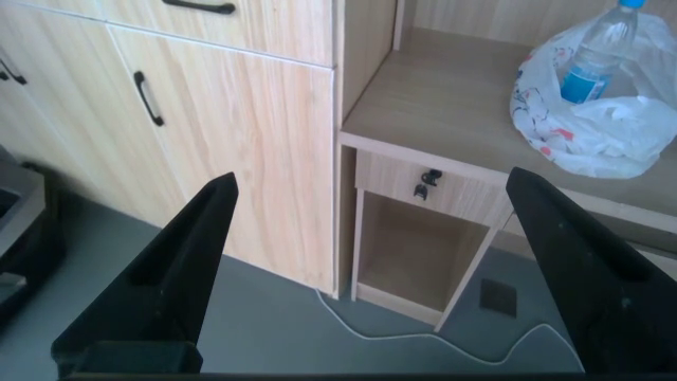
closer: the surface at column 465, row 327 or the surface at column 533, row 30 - The surface at column 533, row 30
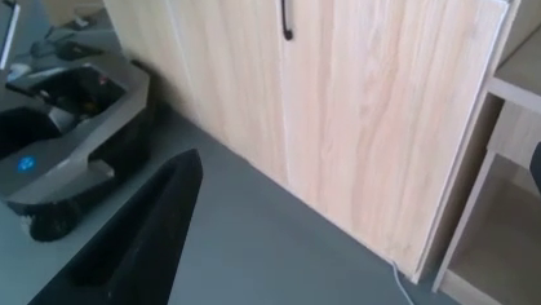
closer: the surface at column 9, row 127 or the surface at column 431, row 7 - The surface at column 431, row 7
